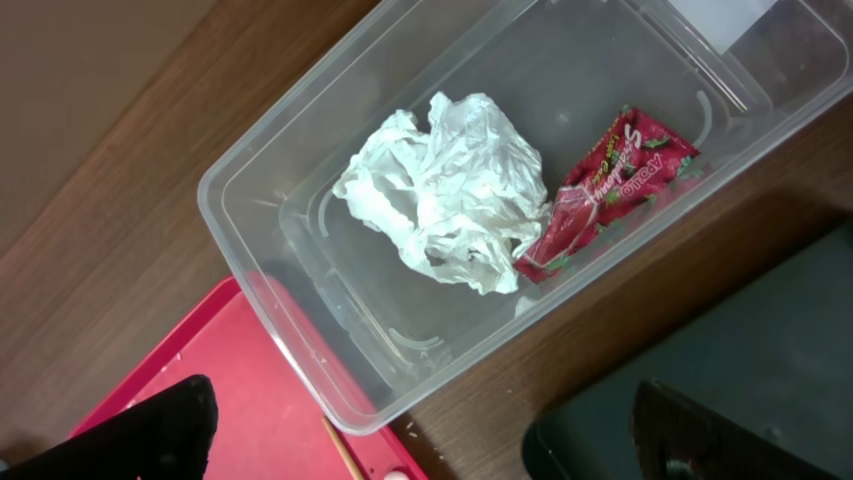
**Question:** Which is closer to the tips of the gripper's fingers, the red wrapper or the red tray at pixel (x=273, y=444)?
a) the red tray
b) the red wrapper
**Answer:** b)

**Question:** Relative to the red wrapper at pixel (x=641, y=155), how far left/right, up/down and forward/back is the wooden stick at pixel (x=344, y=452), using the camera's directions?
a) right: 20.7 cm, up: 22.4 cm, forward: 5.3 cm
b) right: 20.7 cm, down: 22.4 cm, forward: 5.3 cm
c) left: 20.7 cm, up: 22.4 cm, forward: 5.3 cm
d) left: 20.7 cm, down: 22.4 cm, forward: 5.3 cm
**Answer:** d)

